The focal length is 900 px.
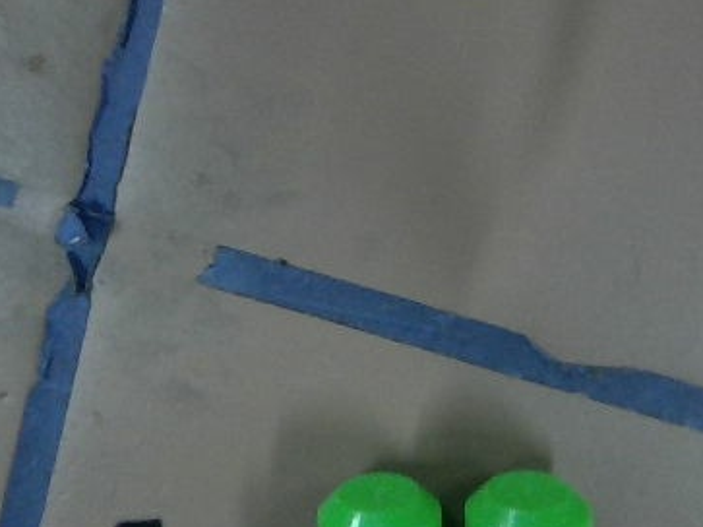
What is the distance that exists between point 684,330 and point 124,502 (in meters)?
0.14

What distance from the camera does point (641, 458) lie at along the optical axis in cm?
20.7

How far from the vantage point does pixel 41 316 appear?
0.21 meters

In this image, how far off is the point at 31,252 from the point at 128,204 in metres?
0.03

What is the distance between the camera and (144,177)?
20.0cm

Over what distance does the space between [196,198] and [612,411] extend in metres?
0.10

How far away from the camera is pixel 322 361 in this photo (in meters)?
0.21

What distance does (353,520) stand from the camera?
0.19 m

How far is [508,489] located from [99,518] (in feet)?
0.33

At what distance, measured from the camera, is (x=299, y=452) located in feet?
0.70

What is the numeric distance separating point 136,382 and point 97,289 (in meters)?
0.02

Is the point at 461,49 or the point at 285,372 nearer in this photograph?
the point at 461,49

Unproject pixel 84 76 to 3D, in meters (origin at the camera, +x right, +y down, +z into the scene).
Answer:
(-0.058, -0.041, 0.196)

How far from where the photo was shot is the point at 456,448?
210 millimetres

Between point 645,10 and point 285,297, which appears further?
point 285,297

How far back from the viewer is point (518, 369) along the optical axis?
0.20 m

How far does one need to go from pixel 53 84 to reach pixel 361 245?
0.251ft

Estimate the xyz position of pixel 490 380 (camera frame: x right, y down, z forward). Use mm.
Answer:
(32, 26, 205)

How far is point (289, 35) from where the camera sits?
0.622 feet

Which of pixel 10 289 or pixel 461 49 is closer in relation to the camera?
pixel 461 49

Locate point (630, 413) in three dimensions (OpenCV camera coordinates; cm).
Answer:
(6.3, 3.4, 20.4)
